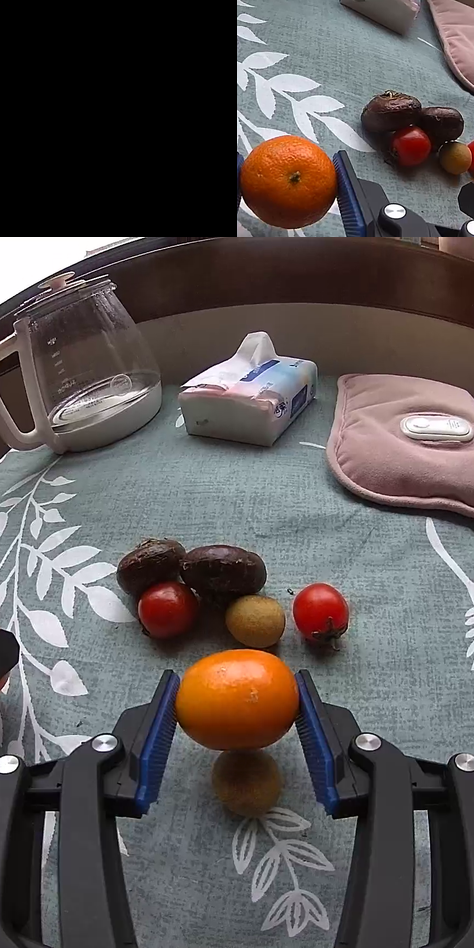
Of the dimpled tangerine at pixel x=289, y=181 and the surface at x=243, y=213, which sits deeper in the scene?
The surface at x=243, y=213
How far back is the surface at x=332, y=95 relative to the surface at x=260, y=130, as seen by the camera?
4 cm
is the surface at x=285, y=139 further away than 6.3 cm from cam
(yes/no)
Yes
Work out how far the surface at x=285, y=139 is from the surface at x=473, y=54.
28 cm
